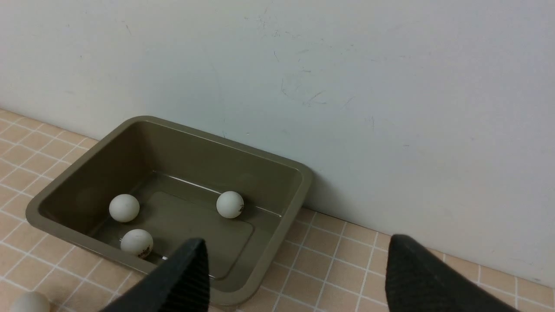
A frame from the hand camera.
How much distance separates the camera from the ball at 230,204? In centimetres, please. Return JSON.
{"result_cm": 56.5}

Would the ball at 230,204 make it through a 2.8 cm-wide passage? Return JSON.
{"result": false}

